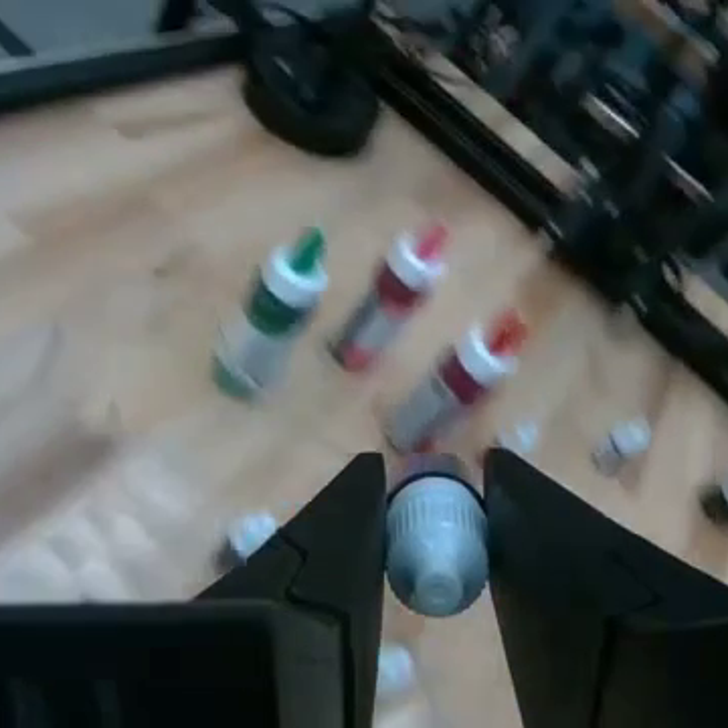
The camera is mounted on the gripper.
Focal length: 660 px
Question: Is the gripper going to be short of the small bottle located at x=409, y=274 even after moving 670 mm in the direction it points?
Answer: Nope

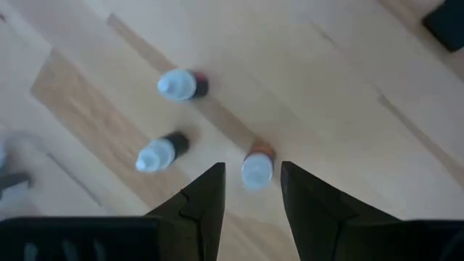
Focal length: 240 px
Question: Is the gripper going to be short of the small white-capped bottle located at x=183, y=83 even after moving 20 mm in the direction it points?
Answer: Yep

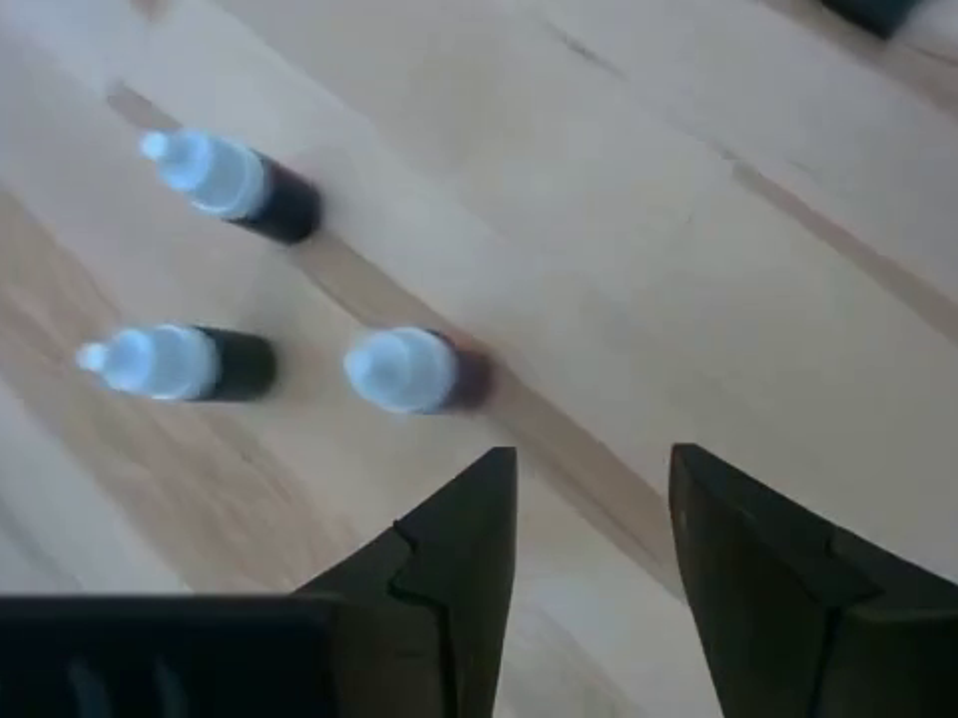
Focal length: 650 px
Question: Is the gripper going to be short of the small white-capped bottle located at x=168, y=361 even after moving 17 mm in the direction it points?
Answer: Yep

